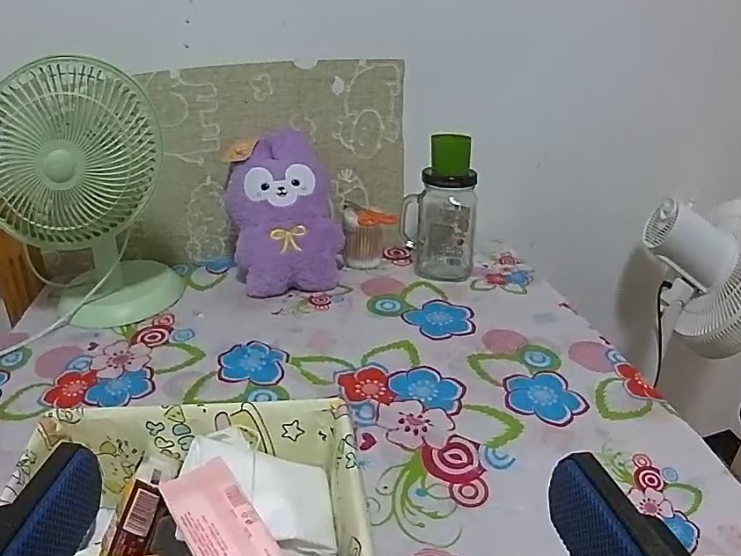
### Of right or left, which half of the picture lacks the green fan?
Right.

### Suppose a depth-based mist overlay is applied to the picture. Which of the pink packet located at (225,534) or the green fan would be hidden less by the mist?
The pink packet.

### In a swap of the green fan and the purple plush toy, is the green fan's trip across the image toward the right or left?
Right.

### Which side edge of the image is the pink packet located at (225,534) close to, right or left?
Left.

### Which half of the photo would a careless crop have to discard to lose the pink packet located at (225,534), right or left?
Left.

